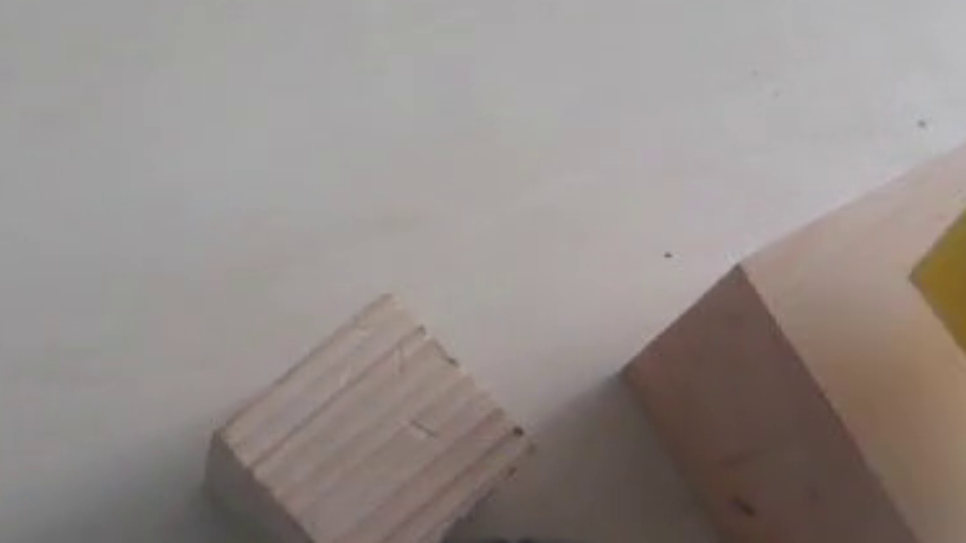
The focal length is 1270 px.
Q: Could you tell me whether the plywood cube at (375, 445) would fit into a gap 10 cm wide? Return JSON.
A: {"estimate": true}
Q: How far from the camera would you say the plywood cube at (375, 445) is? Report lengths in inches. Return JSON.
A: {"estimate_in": 10.6}
